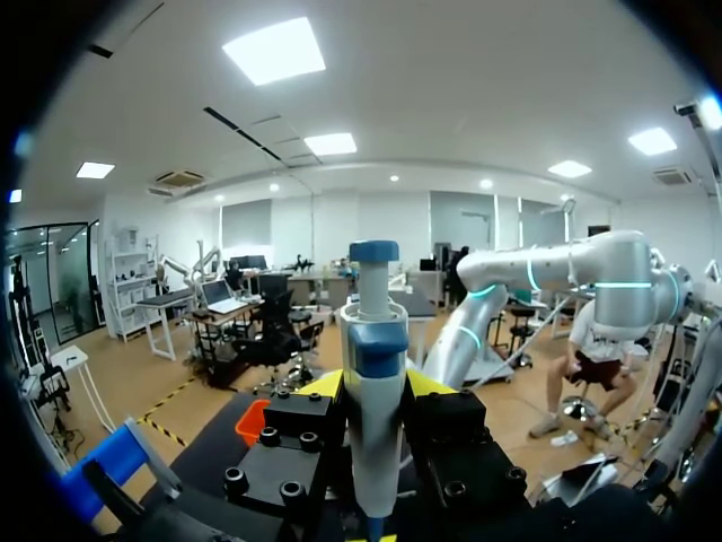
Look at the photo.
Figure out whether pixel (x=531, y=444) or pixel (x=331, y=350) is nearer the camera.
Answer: pixel (x=531, y=444)
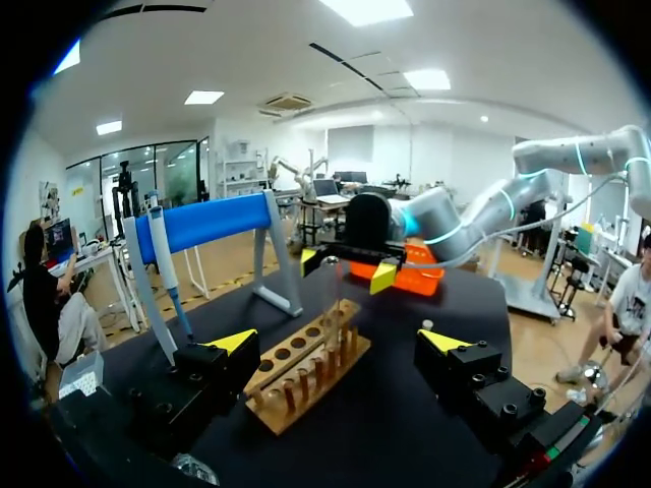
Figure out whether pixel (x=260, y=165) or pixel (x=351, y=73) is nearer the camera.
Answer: pixel (x=351, y=73)
